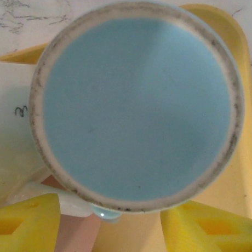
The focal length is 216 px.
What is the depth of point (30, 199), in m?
0.083
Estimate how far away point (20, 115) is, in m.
0.088
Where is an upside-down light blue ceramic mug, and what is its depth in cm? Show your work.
Position in the image: (137, 106)
Edge pixels: (34, 138), (239, 76)
Apparent size = sqrt((239 - 34)**2 + (138 - 76)**2) = 214 px
Actual size ~ 5.6 cm
Depth = focal length * actual size / apparent size = 216 * 5.6 / 214 = 5.7 cm
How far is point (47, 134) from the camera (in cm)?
6.2
